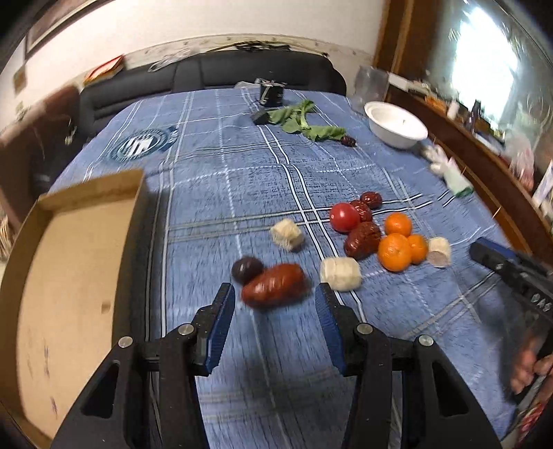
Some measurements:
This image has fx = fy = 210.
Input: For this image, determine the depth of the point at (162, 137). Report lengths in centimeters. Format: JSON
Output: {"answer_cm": 31.8}
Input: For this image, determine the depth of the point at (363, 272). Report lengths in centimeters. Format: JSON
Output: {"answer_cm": 18.2}
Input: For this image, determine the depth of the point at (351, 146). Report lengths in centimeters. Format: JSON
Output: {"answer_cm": 33.9}
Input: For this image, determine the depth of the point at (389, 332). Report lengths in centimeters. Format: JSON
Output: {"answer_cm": 14.4}
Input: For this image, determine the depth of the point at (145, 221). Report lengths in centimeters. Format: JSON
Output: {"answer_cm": 19.3}
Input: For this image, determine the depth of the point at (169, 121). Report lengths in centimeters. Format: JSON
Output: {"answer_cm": 36.4}
